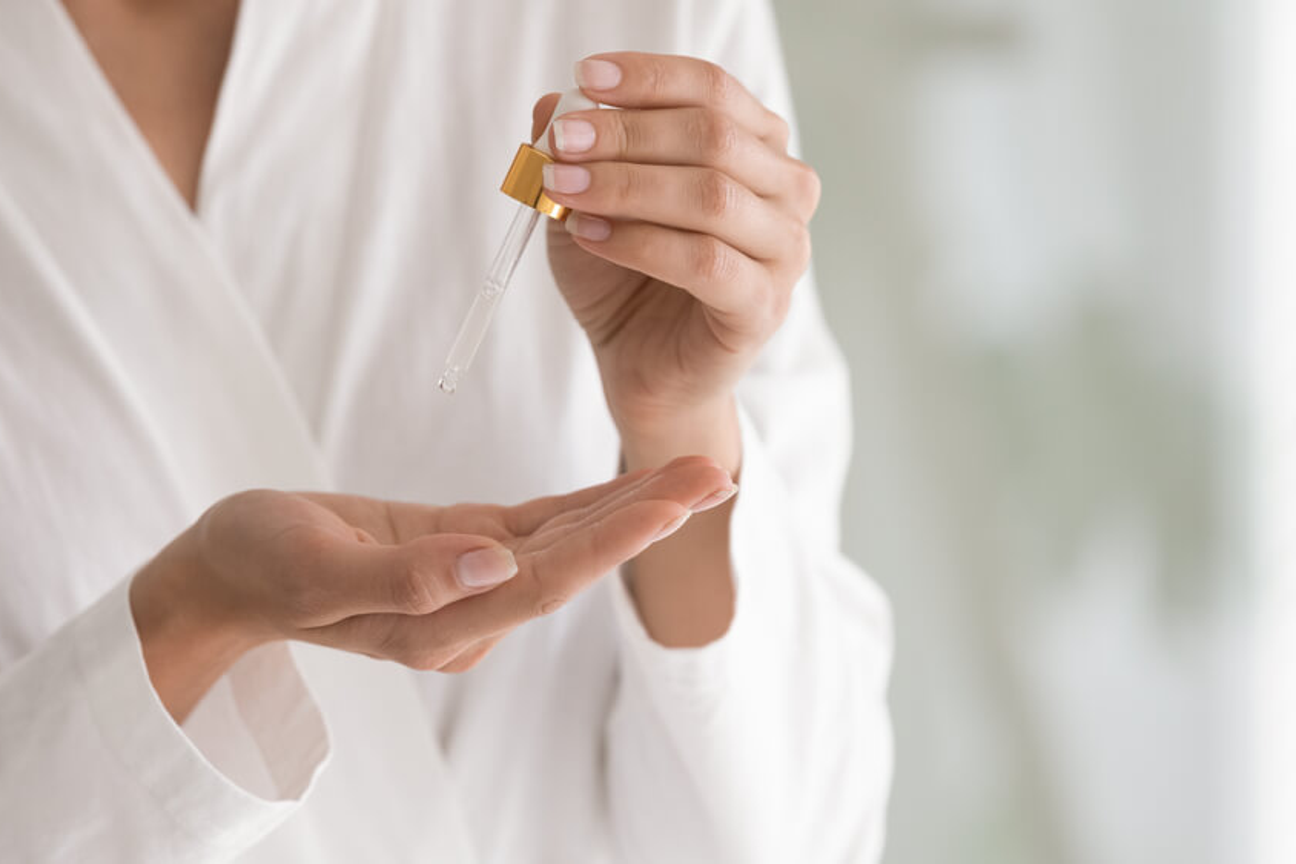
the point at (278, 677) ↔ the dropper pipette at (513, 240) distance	156mm
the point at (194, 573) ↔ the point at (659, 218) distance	160mm
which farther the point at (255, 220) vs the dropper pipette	the point at (255, 220)
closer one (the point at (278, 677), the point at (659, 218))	the point at (659, 218)
